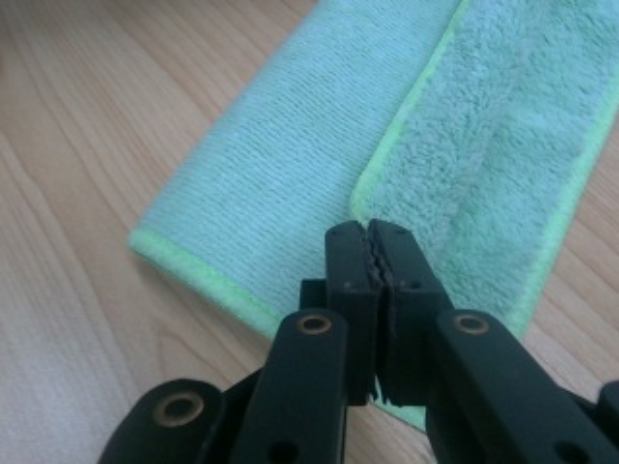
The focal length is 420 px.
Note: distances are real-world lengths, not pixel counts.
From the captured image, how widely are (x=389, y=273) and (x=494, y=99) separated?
0.11 meters

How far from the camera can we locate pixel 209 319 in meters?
0.14

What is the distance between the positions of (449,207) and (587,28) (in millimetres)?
112

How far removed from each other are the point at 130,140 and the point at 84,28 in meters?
0.07

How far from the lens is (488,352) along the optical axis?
0.203 ft

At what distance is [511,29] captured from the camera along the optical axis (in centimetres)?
16.4

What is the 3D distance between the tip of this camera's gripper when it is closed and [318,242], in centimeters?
2.2

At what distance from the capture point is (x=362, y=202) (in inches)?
5.23

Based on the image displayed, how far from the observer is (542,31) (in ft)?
0.55

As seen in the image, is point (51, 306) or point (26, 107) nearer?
point (51, 306)

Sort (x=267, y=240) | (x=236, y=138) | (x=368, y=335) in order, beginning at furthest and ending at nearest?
1. (x=236, y=138)
2. (x=267, y=240)
3. (x=368, y=335)

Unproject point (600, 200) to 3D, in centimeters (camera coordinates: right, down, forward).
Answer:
(10.3, -1.1, 14.4)

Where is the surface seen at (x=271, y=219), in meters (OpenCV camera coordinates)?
(-0.012, -0.004, 0.135)

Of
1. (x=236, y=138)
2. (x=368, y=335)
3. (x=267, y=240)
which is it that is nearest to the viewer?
(x=368, y=335)

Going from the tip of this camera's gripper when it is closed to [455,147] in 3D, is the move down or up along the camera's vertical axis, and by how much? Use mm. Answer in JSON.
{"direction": "up", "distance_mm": 35}

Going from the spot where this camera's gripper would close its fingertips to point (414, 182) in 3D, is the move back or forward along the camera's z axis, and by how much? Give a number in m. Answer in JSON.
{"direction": "forward", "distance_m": 0.022}

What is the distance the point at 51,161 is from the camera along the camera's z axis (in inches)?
6.46

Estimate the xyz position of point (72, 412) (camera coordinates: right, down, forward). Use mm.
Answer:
(-70, 53, 126)

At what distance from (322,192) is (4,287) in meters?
0.11

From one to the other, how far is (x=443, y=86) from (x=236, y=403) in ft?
0.46

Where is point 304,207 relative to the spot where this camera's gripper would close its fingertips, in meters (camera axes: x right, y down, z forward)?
(-0.015, -0.014, 0.026)

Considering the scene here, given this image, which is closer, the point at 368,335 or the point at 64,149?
the point at 368,335

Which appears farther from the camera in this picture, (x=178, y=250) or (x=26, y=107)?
(x=26, y=107)

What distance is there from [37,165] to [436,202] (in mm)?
148

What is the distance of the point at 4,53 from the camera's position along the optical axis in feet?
0.62

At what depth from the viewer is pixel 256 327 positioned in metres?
0.13

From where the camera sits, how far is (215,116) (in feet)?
0.55
